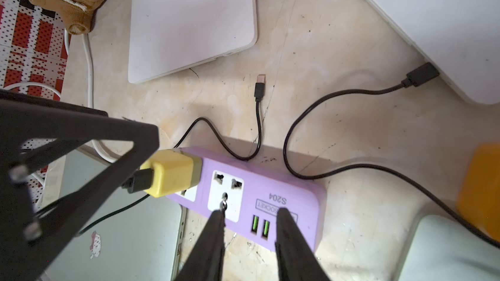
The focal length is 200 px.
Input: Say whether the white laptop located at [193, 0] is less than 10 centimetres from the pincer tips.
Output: no
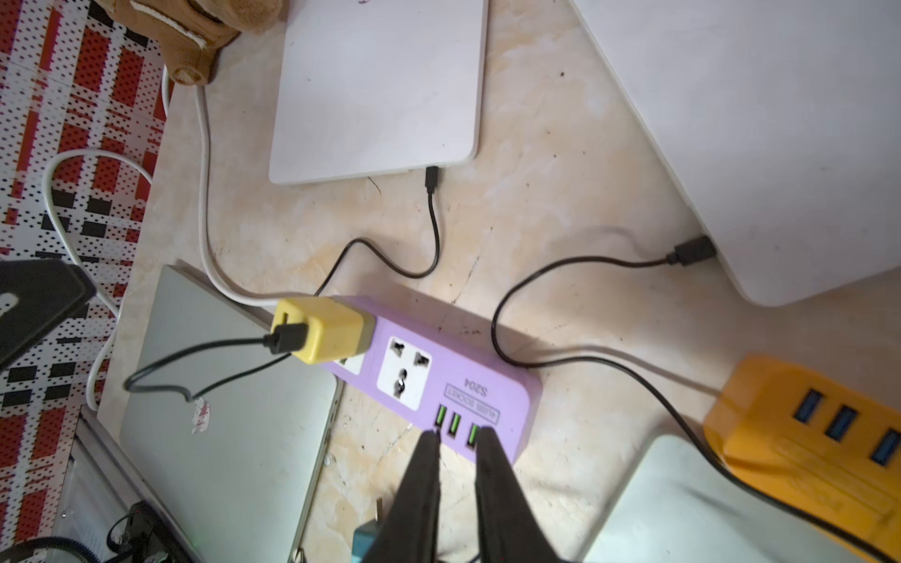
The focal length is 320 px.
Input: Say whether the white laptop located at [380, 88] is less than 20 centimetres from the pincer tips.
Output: no
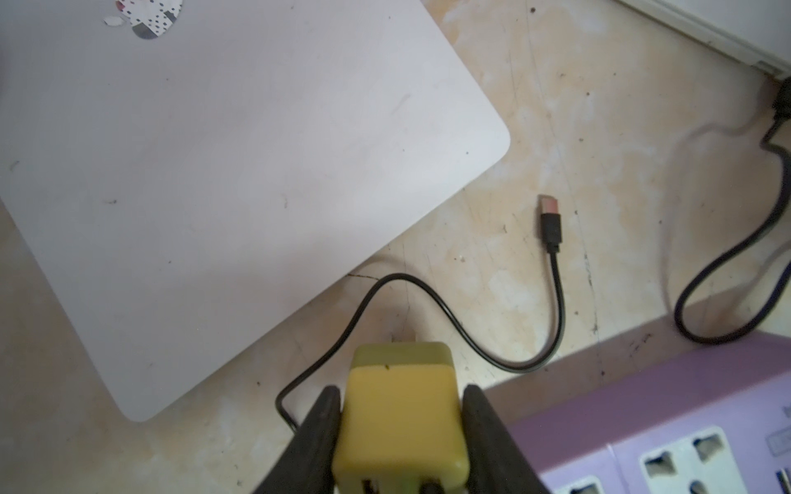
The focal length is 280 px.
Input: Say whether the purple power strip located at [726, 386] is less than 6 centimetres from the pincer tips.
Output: no
